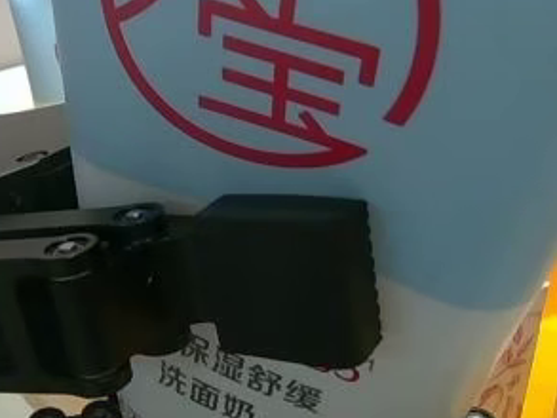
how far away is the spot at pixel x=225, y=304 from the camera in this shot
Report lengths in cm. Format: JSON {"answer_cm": 9.2}
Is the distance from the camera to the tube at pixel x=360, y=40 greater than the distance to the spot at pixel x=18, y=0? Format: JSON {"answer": false}
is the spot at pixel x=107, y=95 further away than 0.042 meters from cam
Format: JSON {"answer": true}
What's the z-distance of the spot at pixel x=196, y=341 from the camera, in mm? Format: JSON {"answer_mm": 103}
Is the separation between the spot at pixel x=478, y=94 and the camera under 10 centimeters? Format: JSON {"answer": true}
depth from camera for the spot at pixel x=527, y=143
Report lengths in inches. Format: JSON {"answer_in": 2.9}
